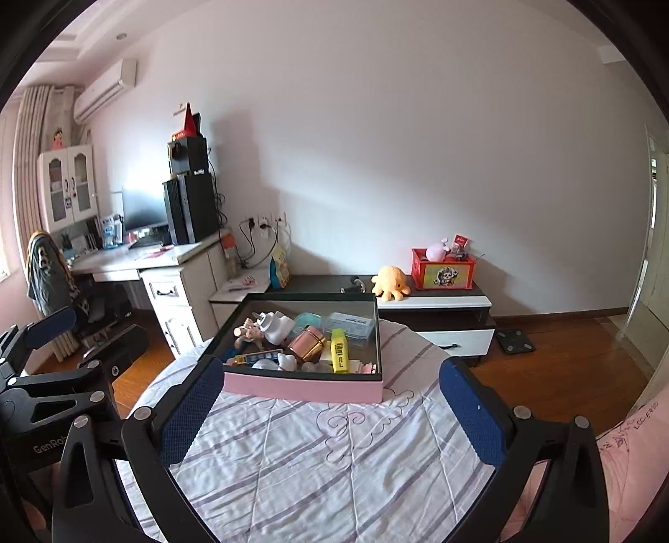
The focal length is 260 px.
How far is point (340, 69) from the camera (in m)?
1.06
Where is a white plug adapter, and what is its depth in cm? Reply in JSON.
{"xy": [274, 326], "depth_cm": 42.8}
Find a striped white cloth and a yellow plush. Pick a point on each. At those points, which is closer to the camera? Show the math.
Striped white cloth: pixel (318, 460), depth ≈ 26.0 cm
Yellow plush: pixel (390, 282), depth ≈ 122.5 cm
Compare the depths: 26.0 < 122.5
Answer: striped white cloth
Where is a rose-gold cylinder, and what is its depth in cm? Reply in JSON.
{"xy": [307, 343], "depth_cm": 40.3}
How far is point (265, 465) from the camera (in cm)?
25.0
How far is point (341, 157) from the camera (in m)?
1.27
